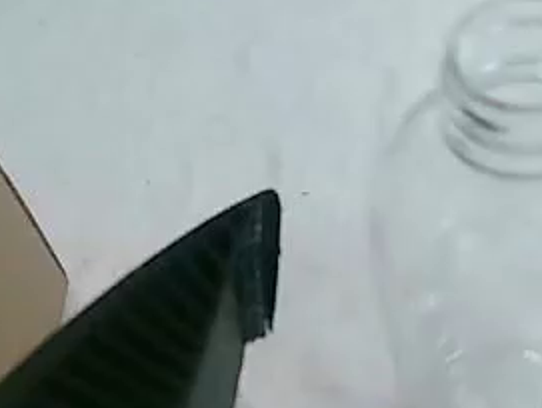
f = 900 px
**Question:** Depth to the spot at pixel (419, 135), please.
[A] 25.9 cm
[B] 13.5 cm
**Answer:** A

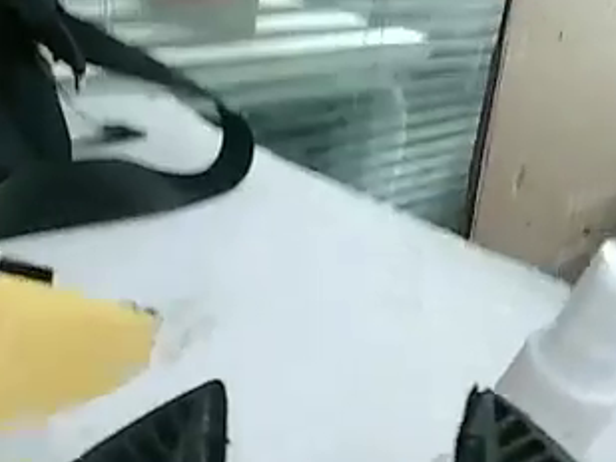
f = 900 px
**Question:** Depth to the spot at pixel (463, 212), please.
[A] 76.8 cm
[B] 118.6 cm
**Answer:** B

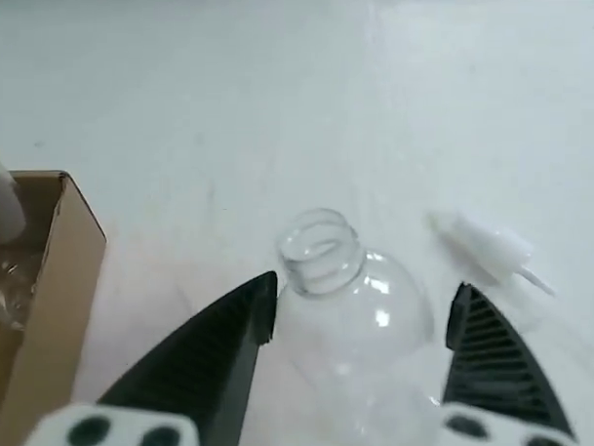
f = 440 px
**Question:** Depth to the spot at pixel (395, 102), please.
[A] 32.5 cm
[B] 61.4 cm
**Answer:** A

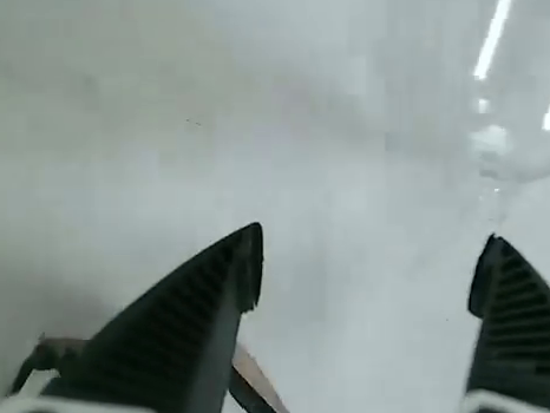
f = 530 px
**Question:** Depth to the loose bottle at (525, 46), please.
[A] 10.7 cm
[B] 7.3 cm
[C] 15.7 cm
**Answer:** C

